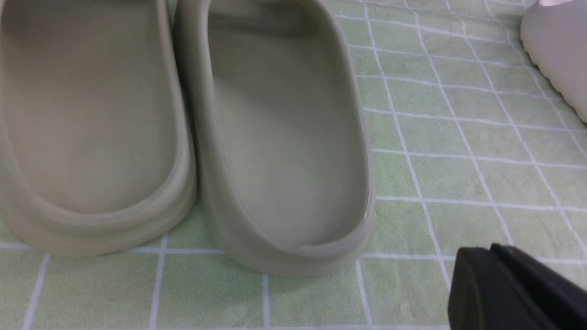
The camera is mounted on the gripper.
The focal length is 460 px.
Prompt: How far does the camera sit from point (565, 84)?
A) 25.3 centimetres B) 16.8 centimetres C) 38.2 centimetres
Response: C

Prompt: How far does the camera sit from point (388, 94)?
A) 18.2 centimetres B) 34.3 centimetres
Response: B

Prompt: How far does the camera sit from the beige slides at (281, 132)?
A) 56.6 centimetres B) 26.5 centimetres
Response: B

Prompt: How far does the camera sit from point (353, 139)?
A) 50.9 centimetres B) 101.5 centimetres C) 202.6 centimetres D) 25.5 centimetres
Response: D

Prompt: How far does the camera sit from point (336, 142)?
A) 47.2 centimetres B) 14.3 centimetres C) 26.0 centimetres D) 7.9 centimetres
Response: C

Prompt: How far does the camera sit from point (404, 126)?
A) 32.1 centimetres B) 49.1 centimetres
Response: A

